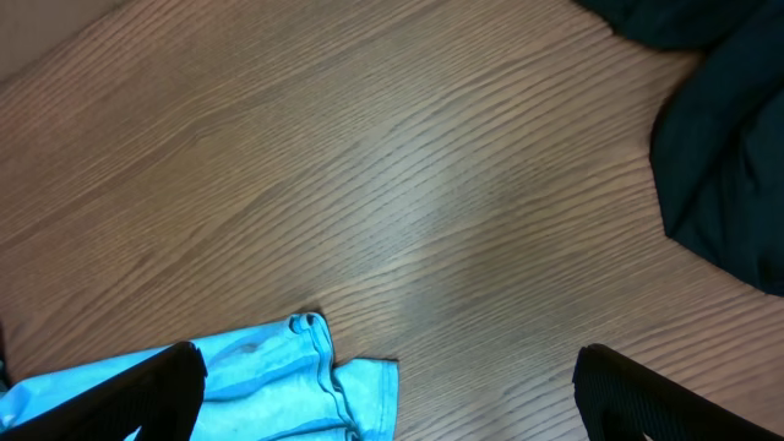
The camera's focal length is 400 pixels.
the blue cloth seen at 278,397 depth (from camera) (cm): 40.7
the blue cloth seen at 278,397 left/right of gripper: left
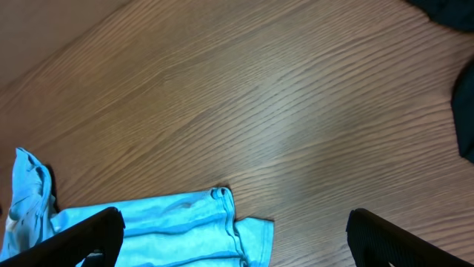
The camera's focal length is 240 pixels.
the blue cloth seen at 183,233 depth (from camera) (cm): 42.8
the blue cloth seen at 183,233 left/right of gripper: left
